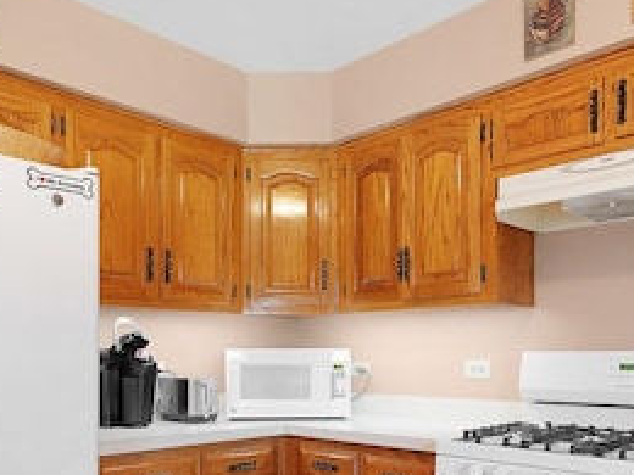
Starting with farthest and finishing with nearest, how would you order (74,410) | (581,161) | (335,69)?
(335,69) → (581,161) → (74,410)

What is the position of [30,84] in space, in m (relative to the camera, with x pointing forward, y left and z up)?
(2.55, 1.03, 0.54)

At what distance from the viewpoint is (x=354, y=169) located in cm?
311

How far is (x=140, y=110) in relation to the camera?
2847 mm

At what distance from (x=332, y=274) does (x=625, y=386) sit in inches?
52.6

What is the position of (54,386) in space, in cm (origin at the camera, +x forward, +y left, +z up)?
(178, 71, -41)

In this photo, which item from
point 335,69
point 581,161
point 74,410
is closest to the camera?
point 74,410

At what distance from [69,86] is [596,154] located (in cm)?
190

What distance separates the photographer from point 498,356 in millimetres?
2766

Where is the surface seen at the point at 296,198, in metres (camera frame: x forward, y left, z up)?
(3.21, 0.10, 0.16)

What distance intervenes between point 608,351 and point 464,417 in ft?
2.24

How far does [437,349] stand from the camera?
2988 mm

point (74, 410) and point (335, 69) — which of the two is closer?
point (74, 410)

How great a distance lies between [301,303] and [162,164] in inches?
33.8

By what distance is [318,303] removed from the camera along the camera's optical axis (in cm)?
310

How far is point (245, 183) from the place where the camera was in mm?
3215

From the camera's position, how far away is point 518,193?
2.35 m

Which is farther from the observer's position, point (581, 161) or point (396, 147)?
point (396, 147)

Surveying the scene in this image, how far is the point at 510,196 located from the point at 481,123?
41 centimetres

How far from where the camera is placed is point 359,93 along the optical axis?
310cm

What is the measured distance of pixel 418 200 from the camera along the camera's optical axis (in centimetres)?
283

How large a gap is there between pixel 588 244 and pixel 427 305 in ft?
2.12

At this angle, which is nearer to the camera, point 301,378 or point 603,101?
point 603,101
